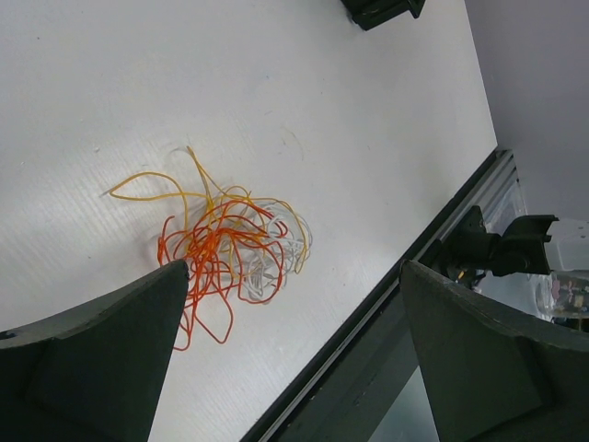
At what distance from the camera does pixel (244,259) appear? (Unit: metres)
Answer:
0.362 metres
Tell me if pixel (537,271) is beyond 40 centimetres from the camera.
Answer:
yes
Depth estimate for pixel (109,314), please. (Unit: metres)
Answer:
0.089 metres
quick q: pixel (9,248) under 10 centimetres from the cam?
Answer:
no
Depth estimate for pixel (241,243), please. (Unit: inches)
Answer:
14.0 inches
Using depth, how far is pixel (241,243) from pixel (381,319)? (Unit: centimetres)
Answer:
25.4 centimetres
